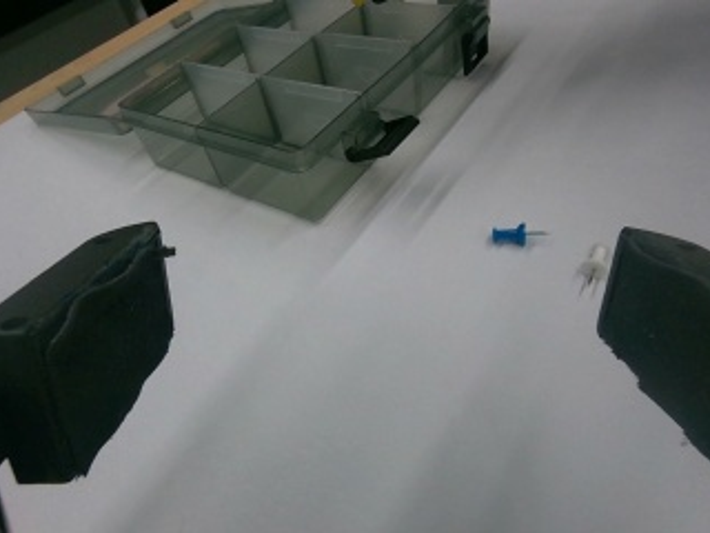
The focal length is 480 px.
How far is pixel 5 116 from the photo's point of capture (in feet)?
1.359

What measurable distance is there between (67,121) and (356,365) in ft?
0.923

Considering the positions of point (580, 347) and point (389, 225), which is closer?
point (580, 347)

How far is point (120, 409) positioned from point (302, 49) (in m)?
0.236

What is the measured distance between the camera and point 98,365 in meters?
0.072

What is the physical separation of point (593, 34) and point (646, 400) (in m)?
0.253

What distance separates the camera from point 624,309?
0.283ft

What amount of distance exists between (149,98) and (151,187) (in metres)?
0.049

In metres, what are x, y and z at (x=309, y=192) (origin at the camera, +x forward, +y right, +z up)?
(0.217, -0.021, 0.033)

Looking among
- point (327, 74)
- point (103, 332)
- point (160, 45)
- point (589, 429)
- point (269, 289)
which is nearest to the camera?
point (103, 332)

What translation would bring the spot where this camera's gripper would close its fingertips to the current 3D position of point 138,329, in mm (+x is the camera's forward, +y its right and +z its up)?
(-30, -46, -9)

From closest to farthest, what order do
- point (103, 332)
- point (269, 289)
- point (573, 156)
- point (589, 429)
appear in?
point (103, 332) < point (589, 429) < point (269, 289) < point (573, 156)

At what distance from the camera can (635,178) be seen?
8.53 inches

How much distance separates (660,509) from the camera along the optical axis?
131 millimetres

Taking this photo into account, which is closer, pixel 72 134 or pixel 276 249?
pixel 276 249

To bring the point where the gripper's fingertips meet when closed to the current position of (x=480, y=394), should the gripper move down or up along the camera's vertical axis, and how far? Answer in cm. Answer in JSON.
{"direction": "down", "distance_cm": 4.1}

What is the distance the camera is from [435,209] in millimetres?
223

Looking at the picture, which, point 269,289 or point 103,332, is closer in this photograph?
point 103,332

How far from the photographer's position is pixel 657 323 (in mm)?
79

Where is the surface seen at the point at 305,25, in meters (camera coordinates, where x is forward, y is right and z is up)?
(0.331, -0.034, 0.166)

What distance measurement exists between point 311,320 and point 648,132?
189 millimetres

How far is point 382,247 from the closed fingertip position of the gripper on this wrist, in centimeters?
10.2

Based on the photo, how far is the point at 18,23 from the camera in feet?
4.899

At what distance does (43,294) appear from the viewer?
0.070 m

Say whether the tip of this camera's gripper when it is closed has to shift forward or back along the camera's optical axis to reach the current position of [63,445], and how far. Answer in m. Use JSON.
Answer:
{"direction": "back", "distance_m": 0.045}

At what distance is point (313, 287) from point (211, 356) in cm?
4.9

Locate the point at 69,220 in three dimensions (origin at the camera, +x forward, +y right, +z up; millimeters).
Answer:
(264, -158, 25)
